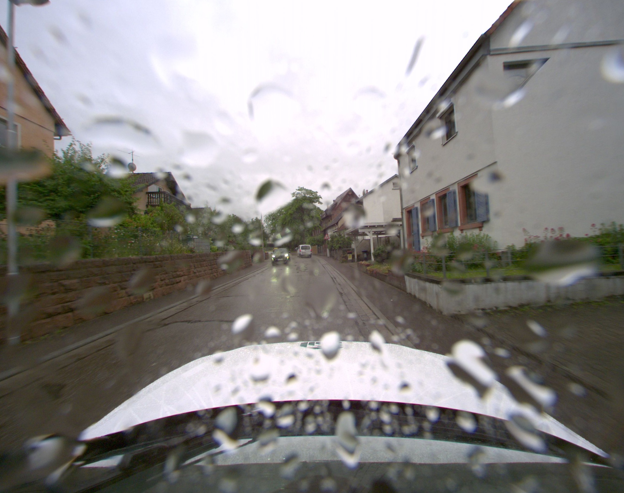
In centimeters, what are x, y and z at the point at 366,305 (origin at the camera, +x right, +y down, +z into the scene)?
(140, 147, 642)

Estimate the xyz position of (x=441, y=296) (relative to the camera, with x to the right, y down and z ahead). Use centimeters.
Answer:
(263, 100, 512)

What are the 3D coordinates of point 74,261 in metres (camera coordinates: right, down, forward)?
(-5.52, 0.34, 6.08)

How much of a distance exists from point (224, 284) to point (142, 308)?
463cm

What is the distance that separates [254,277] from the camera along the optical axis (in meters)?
13.8

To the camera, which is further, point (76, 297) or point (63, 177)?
point (63, 177)

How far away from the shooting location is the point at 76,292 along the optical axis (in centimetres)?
598

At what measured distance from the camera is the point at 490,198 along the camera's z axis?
7.43m

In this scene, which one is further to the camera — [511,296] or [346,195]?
[346,195]

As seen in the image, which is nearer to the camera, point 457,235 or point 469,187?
point 457,235

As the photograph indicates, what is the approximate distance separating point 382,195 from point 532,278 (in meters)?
22.1

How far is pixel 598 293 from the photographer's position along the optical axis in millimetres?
4875

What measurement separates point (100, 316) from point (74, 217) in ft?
13.0

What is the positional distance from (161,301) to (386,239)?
60.3 ft

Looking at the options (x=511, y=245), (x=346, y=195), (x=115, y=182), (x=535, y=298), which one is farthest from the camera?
(x=346, y=195)

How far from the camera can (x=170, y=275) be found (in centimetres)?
974

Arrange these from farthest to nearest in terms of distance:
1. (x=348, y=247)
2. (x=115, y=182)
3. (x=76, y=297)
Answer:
1. (x=348, y=247)
2. (x=115, y=182)
3. (x=76, y=297)

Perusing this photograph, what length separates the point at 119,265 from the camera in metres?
7.45

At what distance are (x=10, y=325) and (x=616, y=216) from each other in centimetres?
1411

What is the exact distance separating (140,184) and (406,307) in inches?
441

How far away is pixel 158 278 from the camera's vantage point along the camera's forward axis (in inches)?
355

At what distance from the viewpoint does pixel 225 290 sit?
33.5 ft

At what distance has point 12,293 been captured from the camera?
4.56 m
